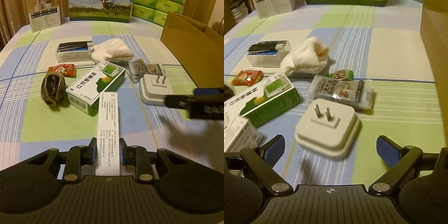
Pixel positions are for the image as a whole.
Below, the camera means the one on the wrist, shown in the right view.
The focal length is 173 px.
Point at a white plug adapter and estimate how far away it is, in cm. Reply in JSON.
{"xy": [328, 129], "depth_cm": 17.8}
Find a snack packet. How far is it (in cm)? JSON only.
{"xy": [342, 90], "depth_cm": 22.3}
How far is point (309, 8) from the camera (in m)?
0.51
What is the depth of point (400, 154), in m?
0.10
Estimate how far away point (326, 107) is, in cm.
19.5
